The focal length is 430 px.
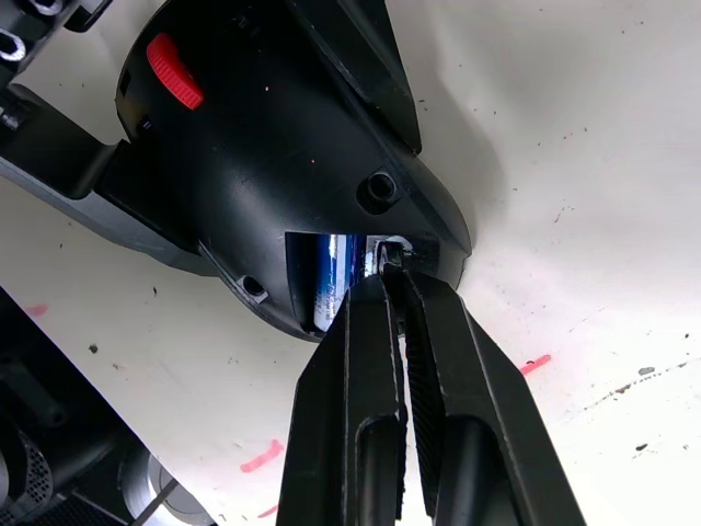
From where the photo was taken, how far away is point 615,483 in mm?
134

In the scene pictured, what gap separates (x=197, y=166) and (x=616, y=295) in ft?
0.385

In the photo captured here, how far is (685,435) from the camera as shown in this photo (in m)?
0.126

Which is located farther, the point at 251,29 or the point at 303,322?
the point at 303,322

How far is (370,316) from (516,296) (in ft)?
0.199

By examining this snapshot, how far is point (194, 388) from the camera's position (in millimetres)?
156

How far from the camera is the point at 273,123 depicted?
0.096 m

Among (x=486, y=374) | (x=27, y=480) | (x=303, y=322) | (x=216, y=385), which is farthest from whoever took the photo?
(x=27, y=480)

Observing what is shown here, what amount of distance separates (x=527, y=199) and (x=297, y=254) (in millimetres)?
64

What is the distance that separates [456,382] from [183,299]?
10.9cm

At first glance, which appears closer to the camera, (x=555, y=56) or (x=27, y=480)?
(x=555, y=56)

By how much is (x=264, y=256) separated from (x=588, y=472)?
12.3 cm

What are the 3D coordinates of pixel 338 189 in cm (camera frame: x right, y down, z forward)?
(-0.2, -1.6, 9.6)

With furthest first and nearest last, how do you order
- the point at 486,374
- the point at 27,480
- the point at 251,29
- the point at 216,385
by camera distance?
the point at 27,480, the point at 216,385, the point at 251,29, the point at 486,374

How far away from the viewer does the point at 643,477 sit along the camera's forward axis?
13.2 cm

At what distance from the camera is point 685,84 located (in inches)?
4.01

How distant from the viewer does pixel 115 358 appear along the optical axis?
15.9 centimetres

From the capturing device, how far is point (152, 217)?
0.107m

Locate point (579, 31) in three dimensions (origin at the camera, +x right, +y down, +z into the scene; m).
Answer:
(0.057, -0.056, 0.102)

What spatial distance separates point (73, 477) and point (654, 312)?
0.339 m

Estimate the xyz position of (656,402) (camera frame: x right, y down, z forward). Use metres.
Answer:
(0.092, 0.042, 0.125)

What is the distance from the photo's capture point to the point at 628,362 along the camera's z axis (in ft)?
0.405

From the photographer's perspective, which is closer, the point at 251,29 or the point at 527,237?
the point at 251,29
